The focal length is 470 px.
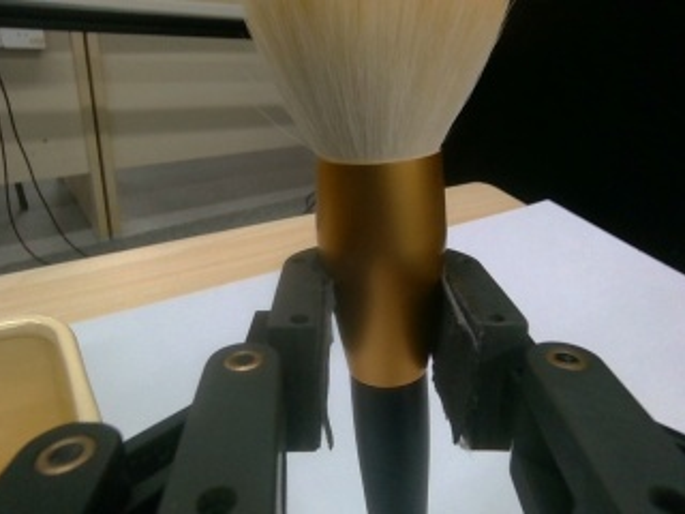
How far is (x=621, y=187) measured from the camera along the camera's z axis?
1.127 m

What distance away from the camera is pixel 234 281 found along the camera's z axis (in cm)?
39.5

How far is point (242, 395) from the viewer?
62 millimetres

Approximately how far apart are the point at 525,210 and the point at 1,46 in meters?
1.200

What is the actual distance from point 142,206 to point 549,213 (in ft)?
4.899

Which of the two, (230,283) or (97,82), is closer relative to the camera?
(230,283)

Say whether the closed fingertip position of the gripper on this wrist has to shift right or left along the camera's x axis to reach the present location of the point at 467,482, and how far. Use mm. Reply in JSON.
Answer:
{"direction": "right", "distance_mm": 62}

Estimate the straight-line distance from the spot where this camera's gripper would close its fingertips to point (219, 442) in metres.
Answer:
0.065

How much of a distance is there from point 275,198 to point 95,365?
1.699 metres

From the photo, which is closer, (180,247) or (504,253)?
(180,247)

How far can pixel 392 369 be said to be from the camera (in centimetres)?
8.4

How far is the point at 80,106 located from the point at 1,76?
183mm

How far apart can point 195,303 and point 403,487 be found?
280 mm

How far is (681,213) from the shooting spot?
1035 mm

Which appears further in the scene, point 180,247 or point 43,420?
point 180,247

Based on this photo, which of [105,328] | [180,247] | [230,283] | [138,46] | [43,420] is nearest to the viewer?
[43,420]

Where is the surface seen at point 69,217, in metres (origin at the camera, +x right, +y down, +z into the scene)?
(-0.923, -0.134, 1.546)

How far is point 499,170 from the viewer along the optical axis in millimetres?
1409

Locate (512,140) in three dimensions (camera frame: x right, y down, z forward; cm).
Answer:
(48.9, -33.6, 134.3)

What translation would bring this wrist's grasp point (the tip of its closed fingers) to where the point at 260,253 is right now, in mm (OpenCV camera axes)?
(-86, -11, 327)

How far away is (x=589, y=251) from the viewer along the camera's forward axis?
1.695ft

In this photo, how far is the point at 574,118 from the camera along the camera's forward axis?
3.849 feet

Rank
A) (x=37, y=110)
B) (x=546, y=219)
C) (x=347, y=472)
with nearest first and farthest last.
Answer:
(x=347, y=472) < (x=546, y=219) < (x=37, y=110)

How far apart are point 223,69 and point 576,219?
121.1 cm

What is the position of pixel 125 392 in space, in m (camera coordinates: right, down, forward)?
(-0.127, 0.080, 0.269)

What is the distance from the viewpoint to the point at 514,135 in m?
1.334

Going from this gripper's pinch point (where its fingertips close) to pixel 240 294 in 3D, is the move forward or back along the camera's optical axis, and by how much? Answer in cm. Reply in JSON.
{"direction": "forward", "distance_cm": 24.7}
